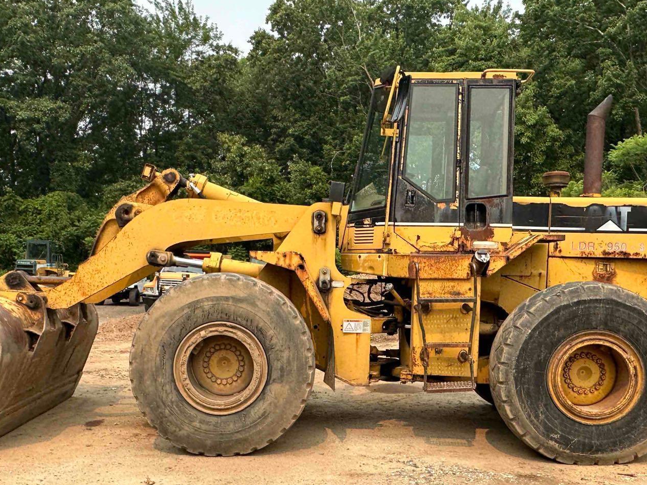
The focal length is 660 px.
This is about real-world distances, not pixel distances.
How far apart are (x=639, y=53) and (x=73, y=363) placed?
87.7 ft

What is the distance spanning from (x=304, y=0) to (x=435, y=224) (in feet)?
96.6

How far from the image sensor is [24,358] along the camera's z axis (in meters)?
5.31

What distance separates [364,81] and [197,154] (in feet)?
33.8

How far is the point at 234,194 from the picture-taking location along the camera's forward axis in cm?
630

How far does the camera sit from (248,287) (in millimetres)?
5274

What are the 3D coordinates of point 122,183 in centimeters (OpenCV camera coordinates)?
(-1030, -297, 3387)

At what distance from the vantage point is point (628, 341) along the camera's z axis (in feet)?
16.9

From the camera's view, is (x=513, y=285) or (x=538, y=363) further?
(x=513, y=285)

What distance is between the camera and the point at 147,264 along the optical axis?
18.8ft

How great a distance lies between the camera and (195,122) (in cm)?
3815

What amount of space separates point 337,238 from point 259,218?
28.5 inches

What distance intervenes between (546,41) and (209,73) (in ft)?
55.5

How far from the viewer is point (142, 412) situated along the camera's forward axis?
17.4ft

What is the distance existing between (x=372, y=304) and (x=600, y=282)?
203 cm

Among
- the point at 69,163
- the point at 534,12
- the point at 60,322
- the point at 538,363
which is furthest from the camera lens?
the point at 69,163

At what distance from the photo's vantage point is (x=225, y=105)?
3597 centimetres

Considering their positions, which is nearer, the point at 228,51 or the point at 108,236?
the point at 108,236

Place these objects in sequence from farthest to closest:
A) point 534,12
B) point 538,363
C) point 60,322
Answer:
point 534,12, point 60,322, point 538,363

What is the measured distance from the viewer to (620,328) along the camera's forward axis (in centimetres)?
515

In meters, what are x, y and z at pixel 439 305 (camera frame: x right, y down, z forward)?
(0.99, 0.54, 5.59)

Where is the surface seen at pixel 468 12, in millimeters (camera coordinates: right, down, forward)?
(6460, -10243, 30458)

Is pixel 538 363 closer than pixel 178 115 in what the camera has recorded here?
Yes
